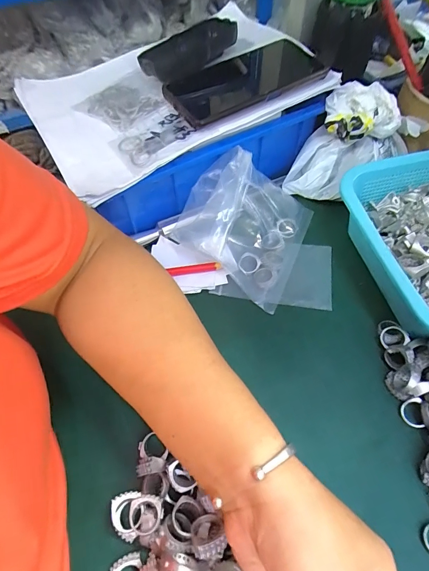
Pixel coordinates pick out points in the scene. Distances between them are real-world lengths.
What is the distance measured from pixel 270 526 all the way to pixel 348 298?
0.234 metres

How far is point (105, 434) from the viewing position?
282 mm

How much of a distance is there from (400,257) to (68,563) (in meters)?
0.340

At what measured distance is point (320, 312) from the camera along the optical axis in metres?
0.336

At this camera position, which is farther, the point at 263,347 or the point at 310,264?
the point at 310,264

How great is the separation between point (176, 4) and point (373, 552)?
1826 millimetres

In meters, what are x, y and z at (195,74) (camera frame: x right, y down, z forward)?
(-0.020, -0.221, 0.354)

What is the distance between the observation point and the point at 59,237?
0.628 feet

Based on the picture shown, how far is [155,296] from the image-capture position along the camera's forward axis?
0.221 meters

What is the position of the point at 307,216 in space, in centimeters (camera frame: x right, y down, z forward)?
(10.8, -8.0, 39.3)

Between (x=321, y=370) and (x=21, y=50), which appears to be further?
(x=21, y=50)

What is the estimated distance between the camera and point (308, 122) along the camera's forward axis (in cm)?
37.7

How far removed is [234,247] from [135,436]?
20.0 centimetres

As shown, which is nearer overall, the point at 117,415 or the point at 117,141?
the point at 117,415

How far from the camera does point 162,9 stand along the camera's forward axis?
145.8 centimetres

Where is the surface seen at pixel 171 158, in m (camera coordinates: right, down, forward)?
(-0.039, -0.116, 0.310)

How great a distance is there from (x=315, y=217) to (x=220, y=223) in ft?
0.524

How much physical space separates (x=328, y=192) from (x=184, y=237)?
0.177 meters

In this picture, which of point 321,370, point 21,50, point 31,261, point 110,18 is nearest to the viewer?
point 31,261

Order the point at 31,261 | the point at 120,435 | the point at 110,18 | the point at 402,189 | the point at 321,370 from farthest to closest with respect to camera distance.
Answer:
the point at 110,18 > the point at 402,189 > the point at 321,370 > the point at 120,435 > the point at 31,261

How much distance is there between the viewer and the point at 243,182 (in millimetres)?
326

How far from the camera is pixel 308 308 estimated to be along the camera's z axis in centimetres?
33.8

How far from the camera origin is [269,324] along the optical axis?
33.2cm
